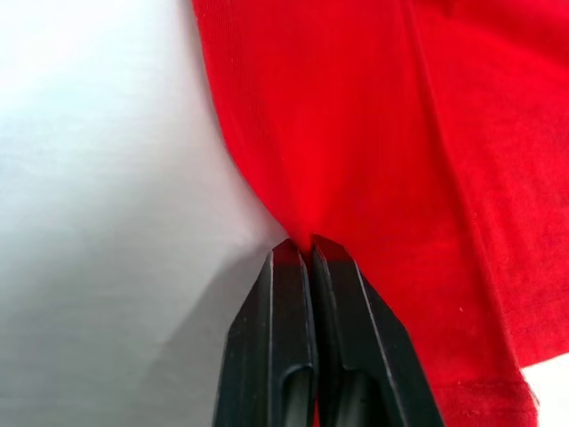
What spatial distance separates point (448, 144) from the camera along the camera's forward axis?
120mm

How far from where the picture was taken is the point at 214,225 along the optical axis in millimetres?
96

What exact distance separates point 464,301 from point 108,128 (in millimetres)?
112

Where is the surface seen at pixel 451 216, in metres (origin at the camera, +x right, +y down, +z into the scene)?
(0.053, 0.002, 0.110)

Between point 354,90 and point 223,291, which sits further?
point 354,90

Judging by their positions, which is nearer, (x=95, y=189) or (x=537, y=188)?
(x=95, y=189)

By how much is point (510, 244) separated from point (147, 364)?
0.112 m

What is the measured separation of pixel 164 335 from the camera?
0.084 metres

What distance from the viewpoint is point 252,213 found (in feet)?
0.329

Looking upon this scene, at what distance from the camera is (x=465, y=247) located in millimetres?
106

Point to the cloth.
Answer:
(356, 133)

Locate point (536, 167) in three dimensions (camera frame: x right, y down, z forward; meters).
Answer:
(0.093, -0.016, 0.126)

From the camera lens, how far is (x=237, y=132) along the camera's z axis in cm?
10.1

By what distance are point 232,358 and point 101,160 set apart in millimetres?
65

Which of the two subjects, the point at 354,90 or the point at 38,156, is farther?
the point at 354,90

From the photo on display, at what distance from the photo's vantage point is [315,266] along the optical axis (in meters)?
0.079

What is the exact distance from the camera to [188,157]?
0.100 metres
